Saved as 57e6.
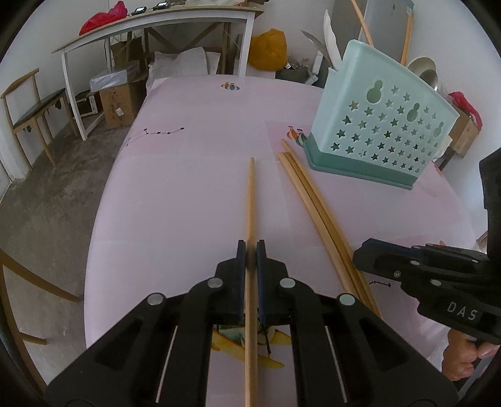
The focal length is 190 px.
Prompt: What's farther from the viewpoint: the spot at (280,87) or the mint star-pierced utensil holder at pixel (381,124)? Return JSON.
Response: {"answer": "spot at (280,87)"}

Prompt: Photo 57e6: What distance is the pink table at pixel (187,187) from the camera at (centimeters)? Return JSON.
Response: {"answer_cm": 15.9}

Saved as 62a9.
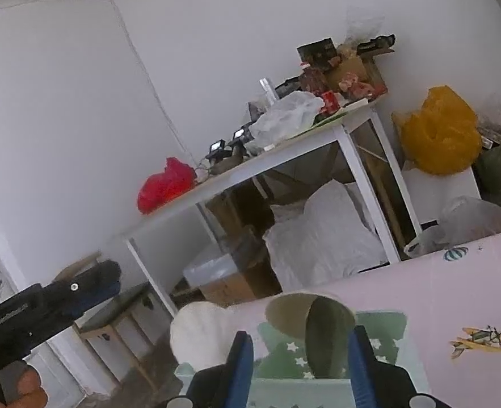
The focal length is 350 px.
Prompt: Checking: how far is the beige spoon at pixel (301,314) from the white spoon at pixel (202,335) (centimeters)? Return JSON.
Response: {"answer_cm": 12.4}

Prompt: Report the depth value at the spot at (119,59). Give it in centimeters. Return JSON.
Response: {"answer_cm": 258.4}

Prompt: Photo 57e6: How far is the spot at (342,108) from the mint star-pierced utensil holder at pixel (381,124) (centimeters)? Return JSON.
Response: {"answer_cm": 5.0}

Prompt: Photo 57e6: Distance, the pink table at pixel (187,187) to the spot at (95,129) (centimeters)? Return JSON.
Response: {"answer_cm": 148.6}

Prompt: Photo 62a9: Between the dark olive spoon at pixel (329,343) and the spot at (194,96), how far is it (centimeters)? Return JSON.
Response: {"answer_cm": 263.5}

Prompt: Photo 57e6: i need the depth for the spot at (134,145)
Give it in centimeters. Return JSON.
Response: {"answer_cm": 18.9}

